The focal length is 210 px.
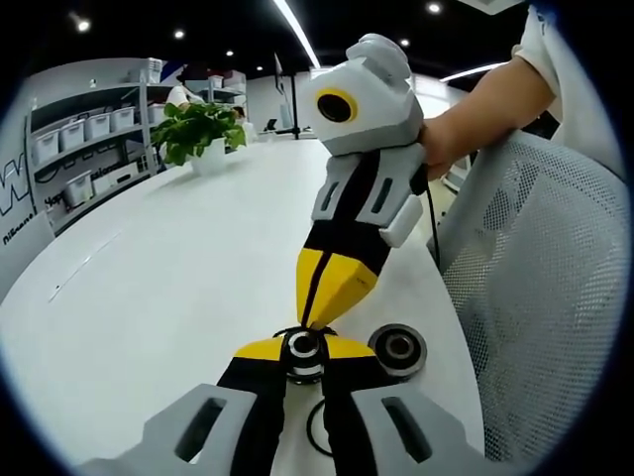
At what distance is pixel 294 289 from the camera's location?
0.19m

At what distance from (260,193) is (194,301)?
12.20 inches

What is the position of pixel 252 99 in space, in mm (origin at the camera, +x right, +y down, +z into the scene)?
(-1543, -3578, 4244)

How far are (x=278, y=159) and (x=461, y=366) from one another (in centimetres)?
89.2

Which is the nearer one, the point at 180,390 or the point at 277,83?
the point at 180,390

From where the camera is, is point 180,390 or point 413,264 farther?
point 413,264

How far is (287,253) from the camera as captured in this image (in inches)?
9.63

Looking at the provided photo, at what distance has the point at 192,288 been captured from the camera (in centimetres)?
19.3

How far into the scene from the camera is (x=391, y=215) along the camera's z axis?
0.11 m

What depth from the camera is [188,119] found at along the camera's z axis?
20.31 inches

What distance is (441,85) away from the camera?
3.59 meters

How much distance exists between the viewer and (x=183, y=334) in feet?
0.47

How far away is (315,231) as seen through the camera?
145 mm

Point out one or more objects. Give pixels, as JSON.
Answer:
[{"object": "thin black rubber ring", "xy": [289, 333]}]

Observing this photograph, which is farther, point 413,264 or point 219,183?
point 219,183

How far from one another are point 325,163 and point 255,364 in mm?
721

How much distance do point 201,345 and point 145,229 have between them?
13.21 inches

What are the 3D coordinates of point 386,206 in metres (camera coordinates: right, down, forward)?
(0.042, -0.020, 0.112)
